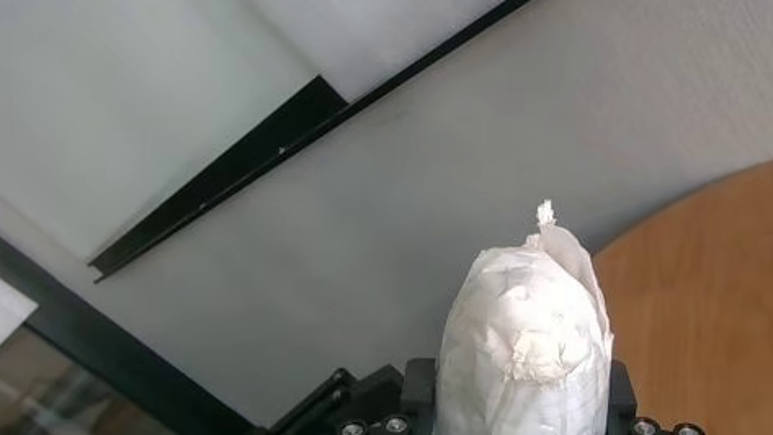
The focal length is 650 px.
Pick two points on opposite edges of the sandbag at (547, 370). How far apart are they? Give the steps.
Physical size ≈ 4.1 cm
Edge pixels: (440, 350), (609, 382)
Size in pixels = √((609 - 440)² + (382 - 350)²) = 172 px
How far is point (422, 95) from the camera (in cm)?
68.5
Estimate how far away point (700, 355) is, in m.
0.460
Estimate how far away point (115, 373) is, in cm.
195.7
